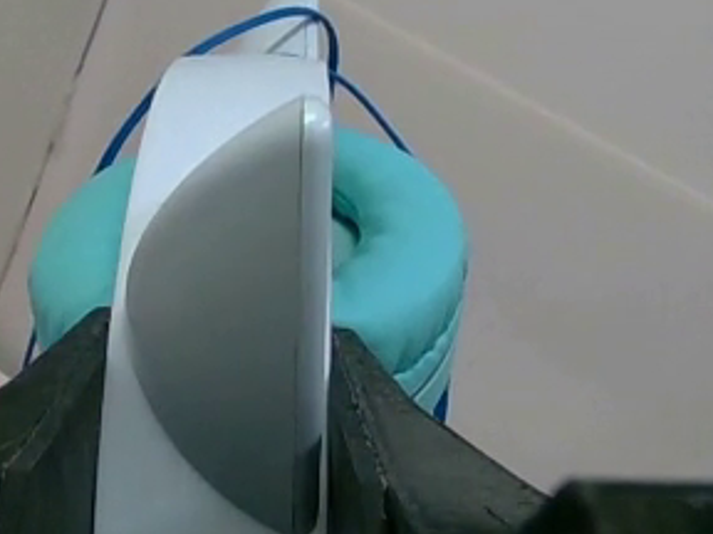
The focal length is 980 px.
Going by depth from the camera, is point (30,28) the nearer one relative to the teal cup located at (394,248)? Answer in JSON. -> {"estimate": false}
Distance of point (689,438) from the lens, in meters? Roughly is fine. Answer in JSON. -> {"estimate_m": 0.82}
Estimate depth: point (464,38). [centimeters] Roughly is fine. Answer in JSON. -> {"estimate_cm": 83}
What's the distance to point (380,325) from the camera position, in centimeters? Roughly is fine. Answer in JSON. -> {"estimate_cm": 16}
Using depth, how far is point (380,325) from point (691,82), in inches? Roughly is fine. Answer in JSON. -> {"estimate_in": 27}
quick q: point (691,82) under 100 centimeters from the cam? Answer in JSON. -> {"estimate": true}
